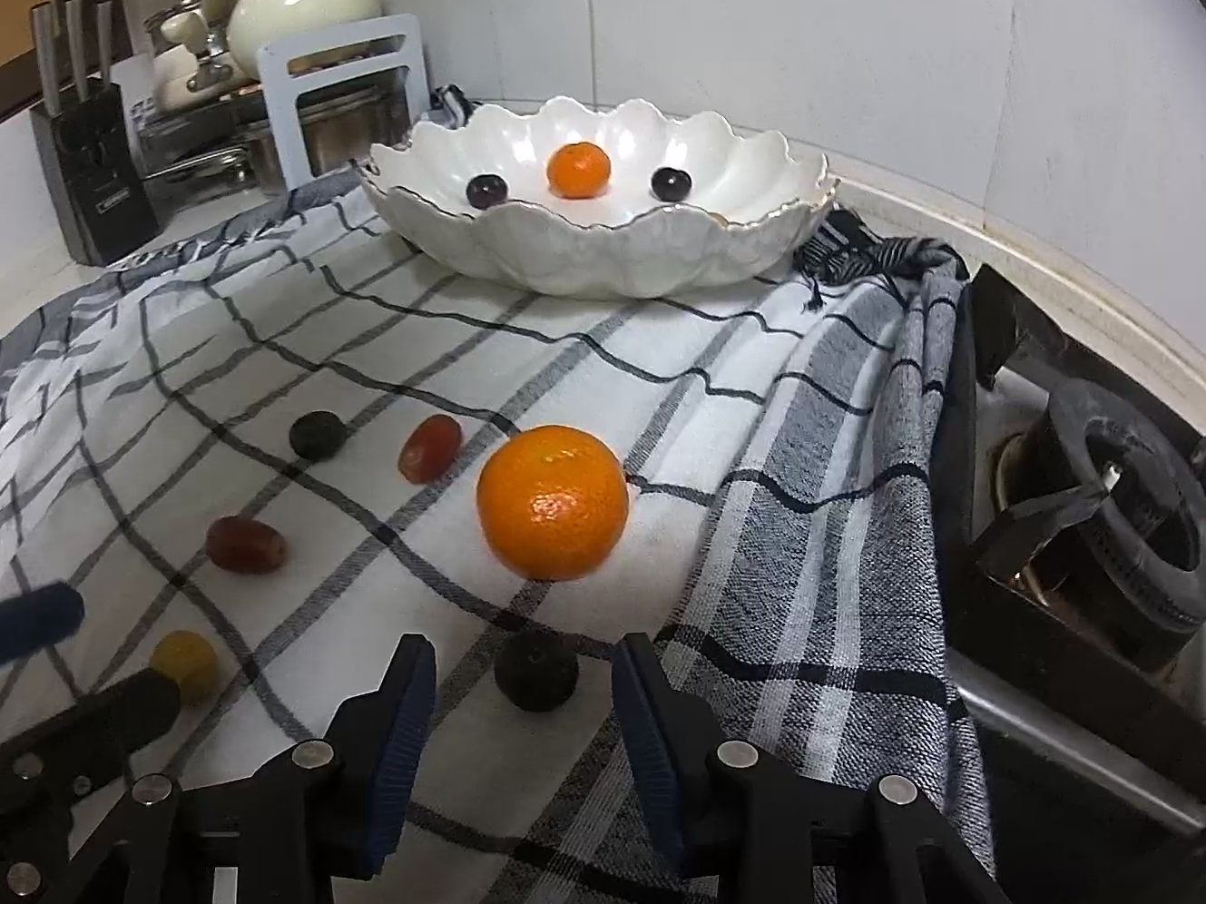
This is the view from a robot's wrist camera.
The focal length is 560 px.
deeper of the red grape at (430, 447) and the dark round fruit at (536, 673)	The red grape
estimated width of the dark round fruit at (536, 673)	1 in
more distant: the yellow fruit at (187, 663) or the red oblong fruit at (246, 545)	The red oblong fruit
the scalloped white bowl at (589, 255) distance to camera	8 in
